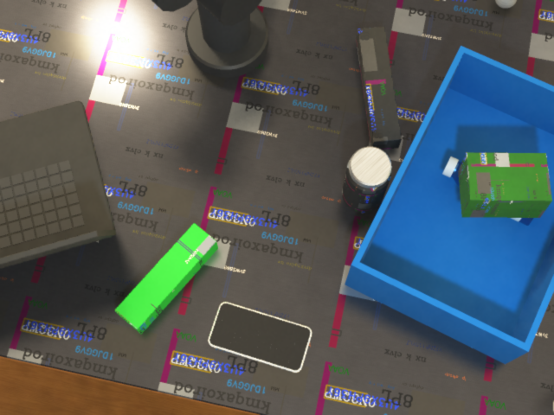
Operator: distance the phone at (260, 336) and point (464, 271)
Robot: roughly 1 foot
Operator: Which has the larger depth value, point (456, 96) or the jar at (366, 179)?
Robot: Point (456, 96) is the more distant one.
Operator: Can you tell how far the phone at (260, 336) is from the camera?
Robot: Its depth is about 4 feet.
Operator: Quick one: depth of the box at (504, 185)?
Robot: About 4 feet from the camera.
Operator: Is distance camera to point (247, 405) smaller than 2.7 feet? True or false?
Robot: false
Operator: Is point (151, 141) farther from the camera than point (111, 390)? True or false?
Robot: false
Operator: Give me the depth of point (464, 271).
Robot: Point (464, 271) sits about 4 feet away.
